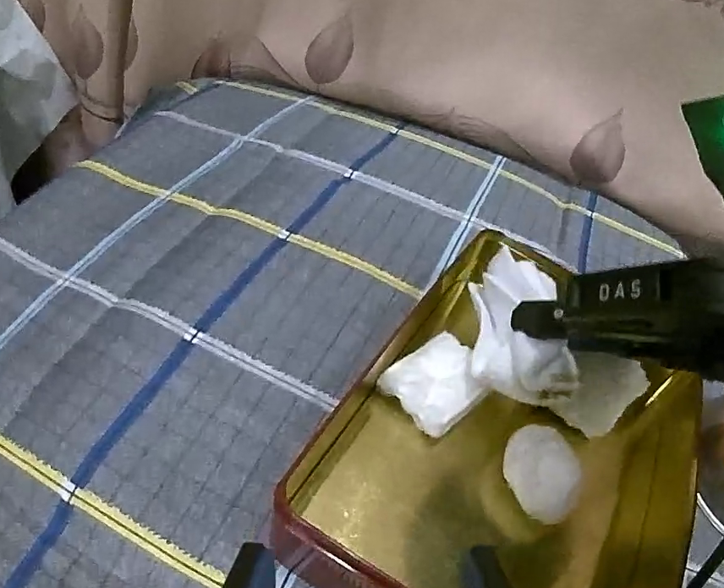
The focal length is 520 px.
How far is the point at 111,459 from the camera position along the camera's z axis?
0.693ft

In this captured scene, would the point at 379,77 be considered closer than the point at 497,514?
No

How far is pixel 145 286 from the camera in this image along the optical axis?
0.969 ft

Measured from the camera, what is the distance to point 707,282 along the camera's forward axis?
14.7 cm

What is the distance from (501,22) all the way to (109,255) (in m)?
0.384

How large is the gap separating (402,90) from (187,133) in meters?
0.210

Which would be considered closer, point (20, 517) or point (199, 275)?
point (20, 517)

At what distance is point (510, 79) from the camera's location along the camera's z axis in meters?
0.456

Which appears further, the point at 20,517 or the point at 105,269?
the point at 105,269

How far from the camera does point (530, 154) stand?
0.493 metres

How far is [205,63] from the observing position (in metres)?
0.560

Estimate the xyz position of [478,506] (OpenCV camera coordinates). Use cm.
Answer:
(5.8, 10.2, 23.4)

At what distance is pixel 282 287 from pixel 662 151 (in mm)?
386

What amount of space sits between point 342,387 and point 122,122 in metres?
0.445

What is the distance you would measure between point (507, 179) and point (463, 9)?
17.2 cm

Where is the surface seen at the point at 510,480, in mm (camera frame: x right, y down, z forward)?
(74, 90, 238)

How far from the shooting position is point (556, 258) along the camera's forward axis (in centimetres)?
39.7

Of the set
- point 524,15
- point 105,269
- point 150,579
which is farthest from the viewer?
point 524,15

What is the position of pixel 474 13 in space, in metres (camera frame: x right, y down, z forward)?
(0.100, -0.268, 0.430)

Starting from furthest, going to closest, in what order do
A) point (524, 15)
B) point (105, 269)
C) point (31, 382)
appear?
point (524, 15) → point (105, 269) → point (31, 382)

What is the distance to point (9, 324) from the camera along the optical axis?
0.255 m

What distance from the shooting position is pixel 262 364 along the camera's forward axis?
271 mm

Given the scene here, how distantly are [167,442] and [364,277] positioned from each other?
16.5cm
